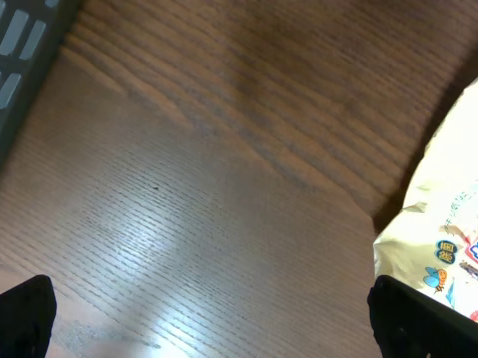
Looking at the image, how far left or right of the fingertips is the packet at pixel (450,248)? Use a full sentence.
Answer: I need to move sideways to line up with the packet at pixel (450,248), and the move is 16.5 centimetres right.
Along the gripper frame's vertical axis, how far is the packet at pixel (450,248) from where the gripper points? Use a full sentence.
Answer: In the tool frame, the vertical correction needed to align with the packet at pixel (450,248) is 6.6 centimetres down.
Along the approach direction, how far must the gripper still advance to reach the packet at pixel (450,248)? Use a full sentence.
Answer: In the gripper's forward direction, the gap from the tips to the packet at pixel (450,248) measures 10.6 centimetres.
